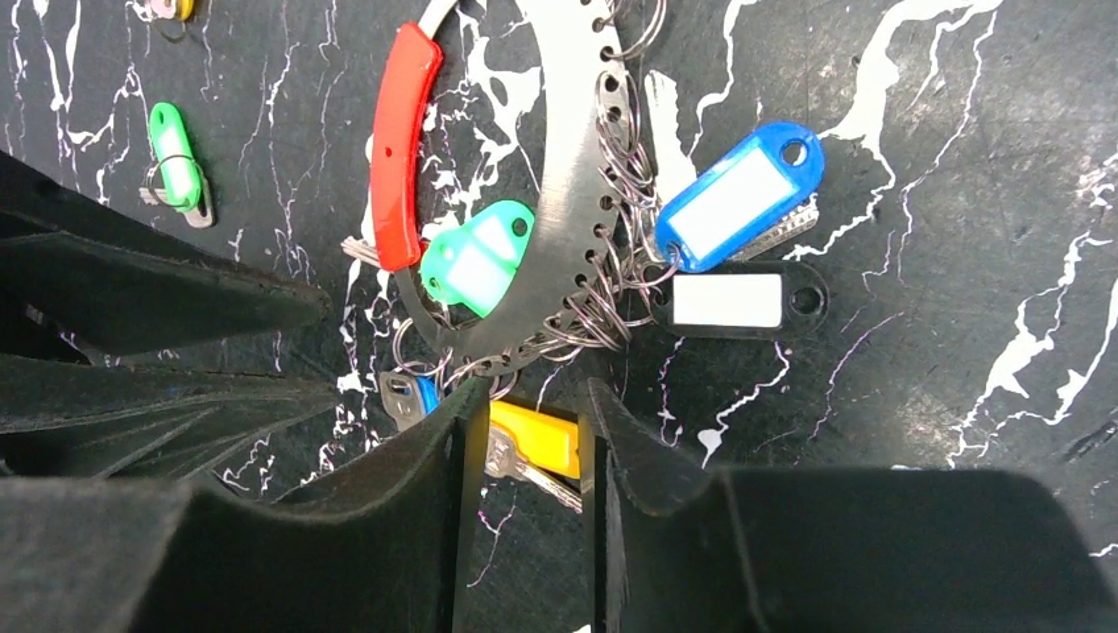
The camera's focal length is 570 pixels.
the large blue tag near (x=738, y=191) grasp width (millimeters) ... 22
the large blue tag near (x=738, y=191) maximum length (millimeters) ... 49
proximity winner the loose green key near (x=176, y=157) vs the large blue tag near (x=738, y=191) ... large blue tag
the yellow-tagged key near (x=534, y=442) vs the white tag near (x=731, y=301) closest ... white tag
the yellow-tagged key near (x=534, y=442) ↔ the white tag near (x=731, y=301) distance (millimeters) ... 84
